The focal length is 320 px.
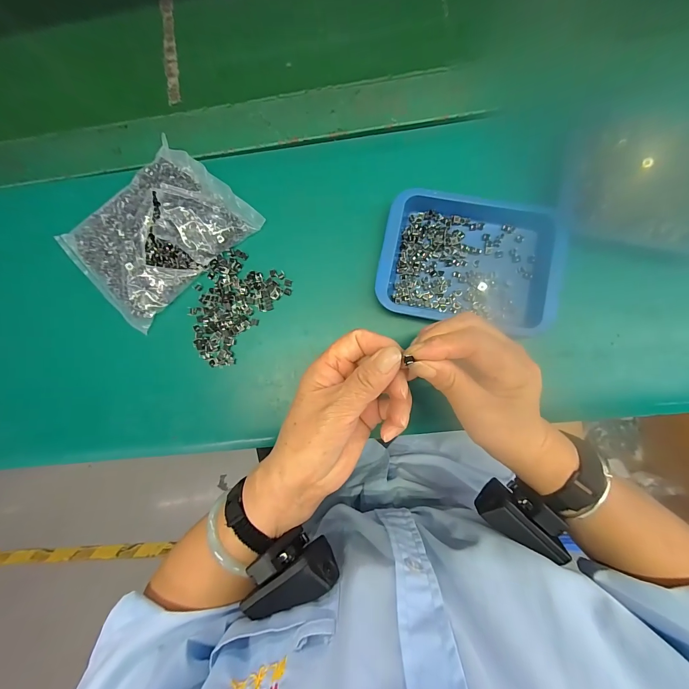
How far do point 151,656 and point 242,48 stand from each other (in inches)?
21.99

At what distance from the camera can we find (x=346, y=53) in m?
0.349

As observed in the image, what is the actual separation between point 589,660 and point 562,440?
0.418 ft

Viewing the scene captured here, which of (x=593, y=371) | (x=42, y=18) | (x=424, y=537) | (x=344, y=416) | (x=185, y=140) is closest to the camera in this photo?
(x=344, y=416)

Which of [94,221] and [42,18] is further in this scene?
[42,18]

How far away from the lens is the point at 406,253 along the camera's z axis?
1.014 feet

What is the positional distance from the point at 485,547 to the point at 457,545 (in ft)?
0.065

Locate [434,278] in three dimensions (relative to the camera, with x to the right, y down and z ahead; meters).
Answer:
(0.085, -0.063, 0.306)

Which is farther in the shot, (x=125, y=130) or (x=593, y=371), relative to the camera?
(x=125, y=130)

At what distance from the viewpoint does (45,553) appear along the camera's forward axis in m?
1.143

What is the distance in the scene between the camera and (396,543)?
23.2cm

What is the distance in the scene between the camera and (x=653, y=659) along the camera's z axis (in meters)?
0.173

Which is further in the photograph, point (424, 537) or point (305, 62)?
point (305, 62)

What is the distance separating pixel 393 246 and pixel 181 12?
0.373 m

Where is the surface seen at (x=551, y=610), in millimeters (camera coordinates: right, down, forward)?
(124, 160, 193)

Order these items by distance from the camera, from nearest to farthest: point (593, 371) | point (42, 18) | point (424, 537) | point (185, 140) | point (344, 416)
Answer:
1. point (344, 416)
2. point (424, 537)
3. point (593, 371)
4. point (185, 140)
5. point (42, 18)

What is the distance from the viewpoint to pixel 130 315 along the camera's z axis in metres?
0.323

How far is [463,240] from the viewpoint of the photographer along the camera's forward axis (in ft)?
1.008

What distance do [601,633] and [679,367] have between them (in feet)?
0.758

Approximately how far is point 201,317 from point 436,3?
1.346 ft

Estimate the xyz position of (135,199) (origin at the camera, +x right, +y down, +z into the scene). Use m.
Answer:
(-0.206, -0.142, 0.316)

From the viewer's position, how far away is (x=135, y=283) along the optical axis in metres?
0.312

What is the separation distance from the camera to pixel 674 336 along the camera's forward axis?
0.960ft
